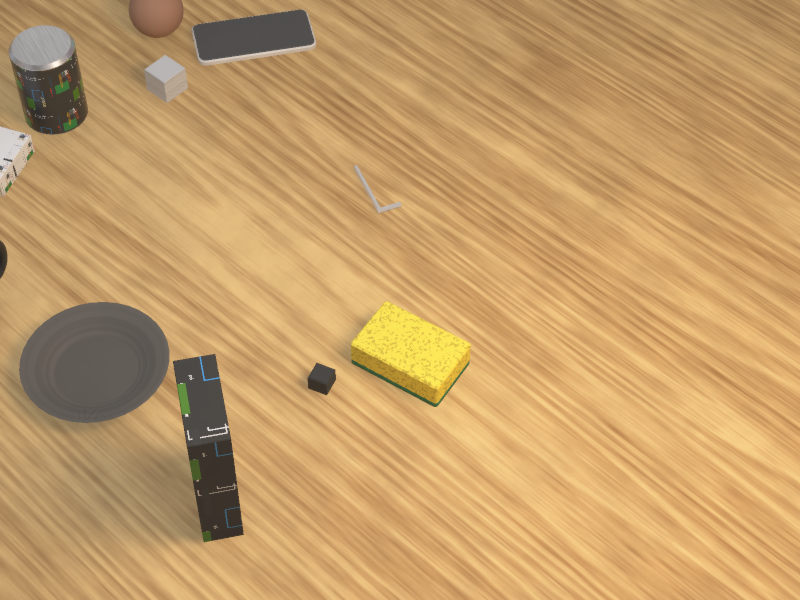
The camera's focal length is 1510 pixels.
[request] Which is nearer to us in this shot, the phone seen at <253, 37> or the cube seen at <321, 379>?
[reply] Out of the phone seen at <253, 37> and the cube seen at <321, 379>, closest to the camera is the cube.
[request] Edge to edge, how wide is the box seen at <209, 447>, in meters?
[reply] The estimated width of the box seen at <209, 447> is 0.04 m.
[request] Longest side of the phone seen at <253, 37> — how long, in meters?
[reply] Physically, the phone seen at <253, 37> is about 0.15 m in length.
